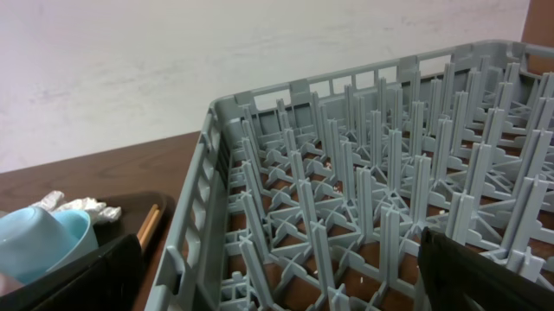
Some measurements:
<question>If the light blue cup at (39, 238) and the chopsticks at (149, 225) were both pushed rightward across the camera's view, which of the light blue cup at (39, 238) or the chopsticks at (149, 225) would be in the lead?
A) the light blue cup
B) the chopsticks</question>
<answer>B</answer>
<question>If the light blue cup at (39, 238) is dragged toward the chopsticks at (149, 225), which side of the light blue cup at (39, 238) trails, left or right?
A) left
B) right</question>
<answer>A</answer>
